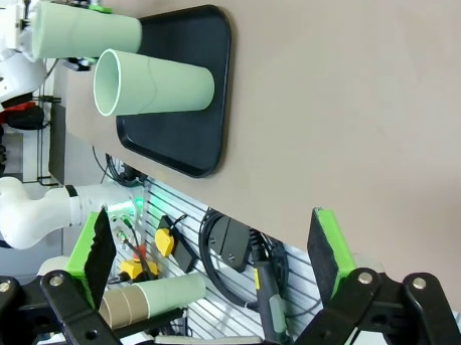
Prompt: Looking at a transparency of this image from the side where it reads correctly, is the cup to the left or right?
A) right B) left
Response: B

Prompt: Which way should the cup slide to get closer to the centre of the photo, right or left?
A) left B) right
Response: B

